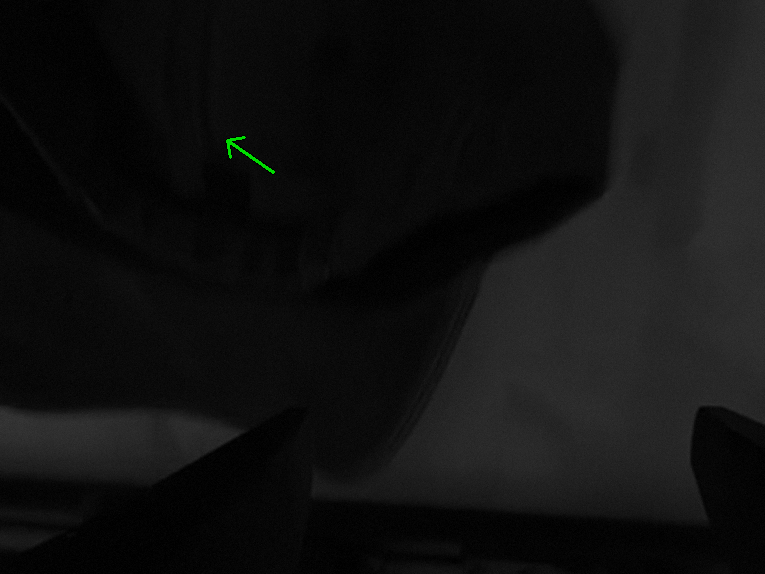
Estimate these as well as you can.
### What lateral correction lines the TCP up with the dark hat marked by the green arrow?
Left 7.7 centimetres.

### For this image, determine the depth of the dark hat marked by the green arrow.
21.4 centimetres.

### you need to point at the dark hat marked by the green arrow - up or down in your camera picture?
Up.

